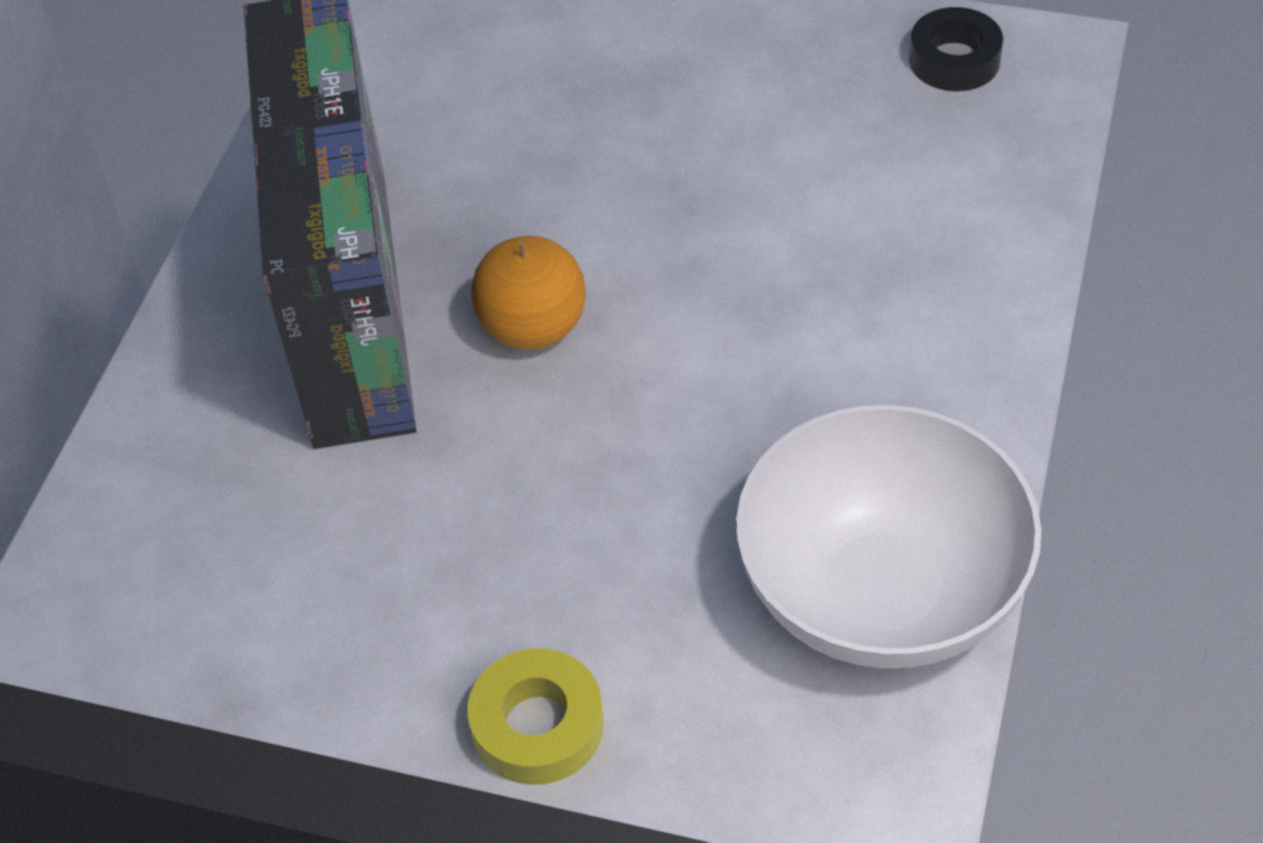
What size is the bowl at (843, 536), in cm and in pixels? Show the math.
Real span ≈ 14.8 cm
Endpoints: (737, 536), (1040, 536)
Span in pixels = 1040 - 737 = 303 px
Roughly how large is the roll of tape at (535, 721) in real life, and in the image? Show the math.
Real span ≈ 6.8 cm
Endpoints: (535, 649), (535, 784)
Span in pixels = 784 - 649 = 135 px
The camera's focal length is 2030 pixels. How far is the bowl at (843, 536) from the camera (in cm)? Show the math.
Distance from the camera = focal length × real span / span in pixels = 2030 × 14.8 / 303 = 99.2 cm
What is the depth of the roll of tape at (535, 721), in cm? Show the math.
Distance from the camera = focal length × real span / span in pixels = 2030 × 6.8 / 135 = 102.3 cm
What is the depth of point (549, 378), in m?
1.136
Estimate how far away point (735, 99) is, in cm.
126.6
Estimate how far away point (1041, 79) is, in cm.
126.3
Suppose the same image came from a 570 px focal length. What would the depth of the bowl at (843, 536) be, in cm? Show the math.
Distance from the camera = focal length × real span / span in pixels = 570 × 14.8 / 303 = 27.8 cm
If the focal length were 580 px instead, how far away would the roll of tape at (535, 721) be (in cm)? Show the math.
Distance from the camera = focal length × real span / span in pixels = 580 × 6.8 / 135 = 29.2 cm
